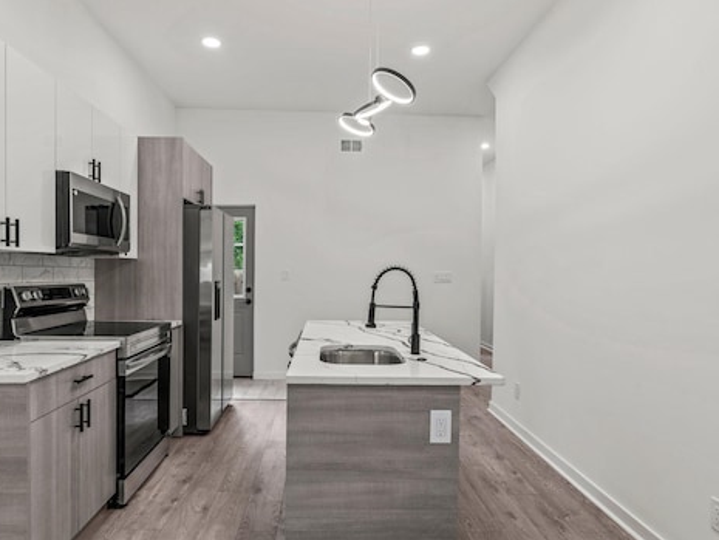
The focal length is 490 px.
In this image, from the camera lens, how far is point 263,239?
557 cm

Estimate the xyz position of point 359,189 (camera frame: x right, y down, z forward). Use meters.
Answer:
(0.00, -0.94, 5.68)

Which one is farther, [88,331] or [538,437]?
[538,437]

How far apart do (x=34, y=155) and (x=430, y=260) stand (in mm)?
4244

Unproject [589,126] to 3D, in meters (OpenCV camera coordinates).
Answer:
(1.38, -0.86, 2.96)

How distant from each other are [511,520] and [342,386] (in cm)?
144

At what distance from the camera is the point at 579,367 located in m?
3.01

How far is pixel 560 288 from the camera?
3.27 m

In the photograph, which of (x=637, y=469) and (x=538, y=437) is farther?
(x=538, y=437)

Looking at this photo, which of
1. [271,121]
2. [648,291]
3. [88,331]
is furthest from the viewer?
[271,121]

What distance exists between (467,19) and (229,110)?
3.03m

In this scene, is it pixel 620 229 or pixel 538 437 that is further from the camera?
pixel 538 437

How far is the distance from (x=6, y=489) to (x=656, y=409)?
9.04ft

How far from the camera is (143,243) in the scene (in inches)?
141

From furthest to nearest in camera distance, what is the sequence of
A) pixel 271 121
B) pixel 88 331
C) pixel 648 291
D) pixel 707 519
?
pixel 271 121, pixel 88 331, pixel 648 291, pixel 707 519

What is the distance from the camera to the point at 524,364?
3.80 m

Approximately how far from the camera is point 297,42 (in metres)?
3.95

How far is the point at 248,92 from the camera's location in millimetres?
5037

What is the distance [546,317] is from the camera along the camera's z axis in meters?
3.46

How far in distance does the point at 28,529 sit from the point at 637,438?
8.88ft

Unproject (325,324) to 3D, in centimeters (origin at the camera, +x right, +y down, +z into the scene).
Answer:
(-24, 37, 333)

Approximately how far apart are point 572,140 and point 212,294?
2.85 metres

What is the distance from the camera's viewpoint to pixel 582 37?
121 inches
